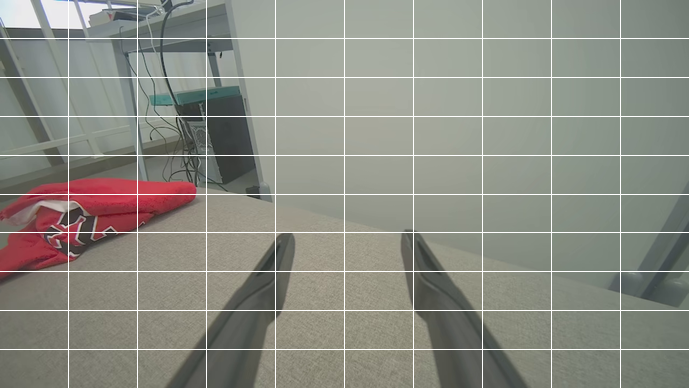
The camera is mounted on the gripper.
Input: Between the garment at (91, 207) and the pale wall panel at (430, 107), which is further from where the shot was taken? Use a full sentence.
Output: Comparing the pale wall panel at (430, 107) with the garment at (91, 207), the object at greater depth is the pale wall panel.
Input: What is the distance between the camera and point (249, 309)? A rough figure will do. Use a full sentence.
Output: In camera coordinates, point (249, 309) has a depth of 7 cm.
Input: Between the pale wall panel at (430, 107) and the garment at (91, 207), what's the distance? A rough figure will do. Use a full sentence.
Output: The Euclidean distance from the pale wall panel at (430, 107) to the garment at (91, 207) measures 56 cm.
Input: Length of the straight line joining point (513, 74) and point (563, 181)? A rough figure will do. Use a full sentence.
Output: Point (513, 74) and point (563, 181) are 20 cm apart.
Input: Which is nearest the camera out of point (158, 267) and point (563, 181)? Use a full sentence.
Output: Between point (158, 267) and point (563, 181), the one closer to the camera is point (158, 267).
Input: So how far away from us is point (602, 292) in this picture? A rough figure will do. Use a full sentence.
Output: The distance between the camera and point (602, 292) comes out to 26 cm.
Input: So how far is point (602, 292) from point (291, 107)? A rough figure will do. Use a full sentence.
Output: Between point (602, 292) and point (291, 107), the distance is 67 cm.
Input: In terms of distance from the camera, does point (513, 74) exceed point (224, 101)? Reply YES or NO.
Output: NO
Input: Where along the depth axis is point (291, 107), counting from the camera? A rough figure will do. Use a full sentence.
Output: Along the camera's viewing axis, point (291, 107) is 70 cm out.
